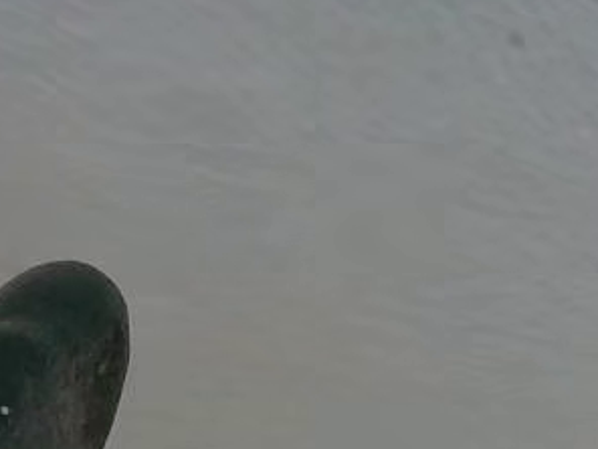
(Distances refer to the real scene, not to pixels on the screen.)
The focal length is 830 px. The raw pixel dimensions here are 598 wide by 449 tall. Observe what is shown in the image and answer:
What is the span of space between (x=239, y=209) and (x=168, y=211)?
15 millimetres

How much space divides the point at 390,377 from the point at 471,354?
0.021m

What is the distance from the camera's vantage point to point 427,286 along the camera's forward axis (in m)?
0.194

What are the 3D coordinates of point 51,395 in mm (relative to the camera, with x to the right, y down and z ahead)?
(-23, 16, 75)

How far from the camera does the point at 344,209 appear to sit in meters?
0.180

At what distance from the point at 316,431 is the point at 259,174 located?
81 millimetres

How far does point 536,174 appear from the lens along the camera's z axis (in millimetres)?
179

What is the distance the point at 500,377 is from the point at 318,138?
88 mm

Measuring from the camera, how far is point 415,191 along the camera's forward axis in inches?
7.06

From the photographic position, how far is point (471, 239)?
7.39 inches

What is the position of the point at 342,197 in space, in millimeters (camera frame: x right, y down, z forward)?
(10, -6, 178)

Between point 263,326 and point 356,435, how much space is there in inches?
1.87

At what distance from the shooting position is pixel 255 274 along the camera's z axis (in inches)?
7.38

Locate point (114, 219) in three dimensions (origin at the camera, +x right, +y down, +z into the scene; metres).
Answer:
(-0.039, -0.001, 0.176)

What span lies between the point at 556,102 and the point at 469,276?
4.7 cm

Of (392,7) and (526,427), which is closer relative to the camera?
(392,7)

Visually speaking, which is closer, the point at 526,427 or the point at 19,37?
the point at 19,37

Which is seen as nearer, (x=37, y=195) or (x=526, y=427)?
(x=37, y=195)

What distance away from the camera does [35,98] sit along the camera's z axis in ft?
0.520

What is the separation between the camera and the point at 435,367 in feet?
0.686

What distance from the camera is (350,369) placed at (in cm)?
20.7
